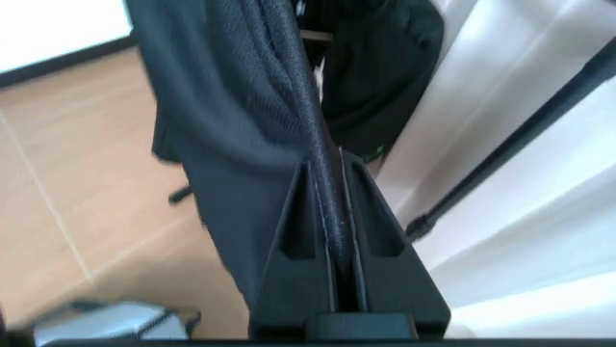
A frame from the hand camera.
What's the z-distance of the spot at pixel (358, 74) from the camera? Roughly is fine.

21 in from the camera.

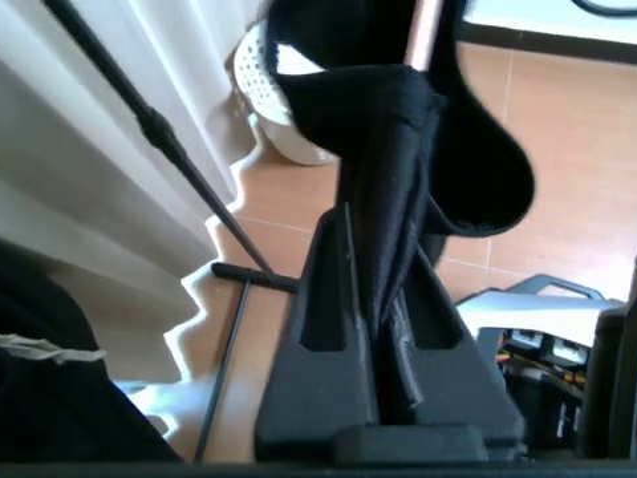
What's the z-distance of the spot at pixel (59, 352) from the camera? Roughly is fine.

16 in from the camera.

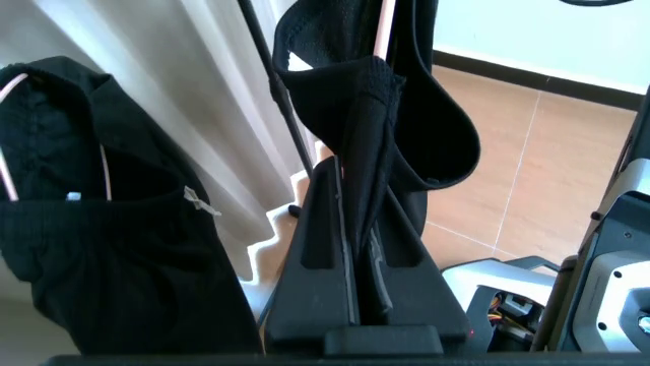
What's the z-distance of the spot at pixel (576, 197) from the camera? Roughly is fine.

49 in from the camera.

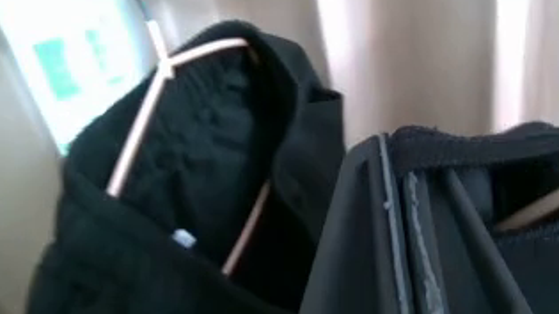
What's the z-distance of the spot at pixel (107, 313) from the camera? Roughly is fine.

10 in from the camera.

